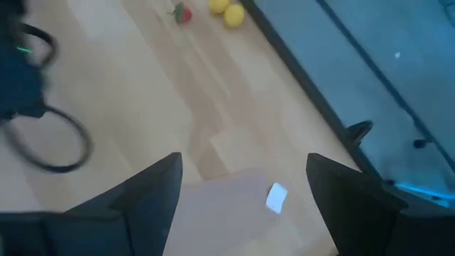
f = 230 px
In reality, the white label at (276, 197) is 37 millimeters wide.
